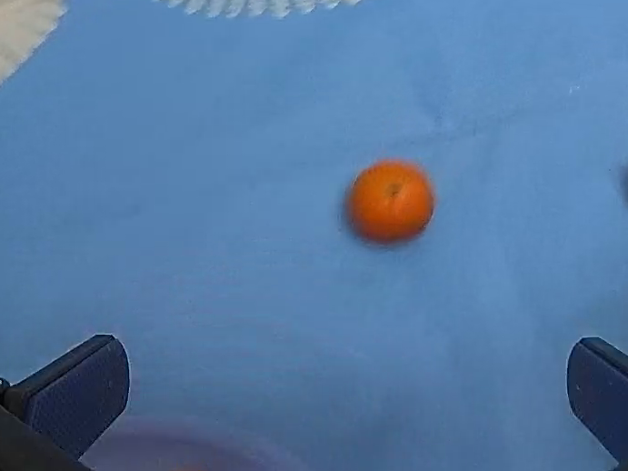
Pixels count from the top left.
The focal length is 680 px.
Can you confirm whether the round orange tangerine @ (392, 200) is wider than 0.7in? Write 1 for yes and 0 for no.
1
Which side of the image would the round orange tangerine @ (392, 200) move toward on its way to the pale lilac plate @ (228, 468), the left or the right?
Left
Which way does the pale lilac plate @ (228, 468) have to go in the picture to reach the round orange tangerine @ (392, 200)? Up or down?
Up
